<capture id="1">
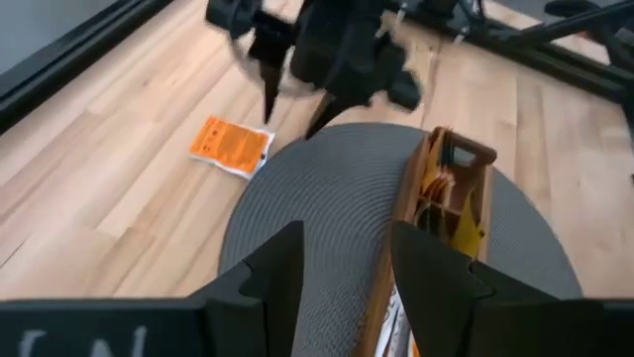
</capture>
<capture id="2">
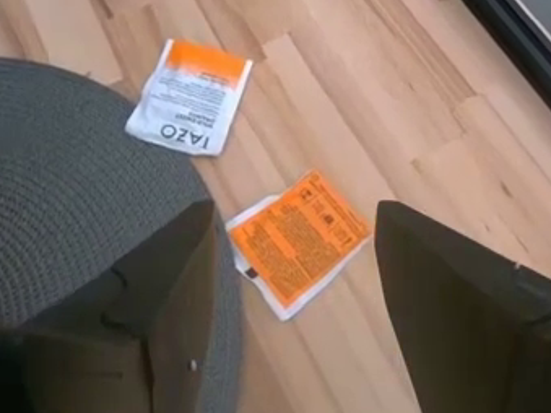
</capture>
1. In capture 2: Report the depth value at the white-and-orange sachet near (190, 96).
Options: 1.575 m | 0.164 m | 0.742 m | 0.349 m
0.349 m
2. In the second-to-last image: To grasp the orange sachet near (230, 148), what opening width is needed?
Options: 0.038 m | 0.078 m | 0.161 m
0.078 m
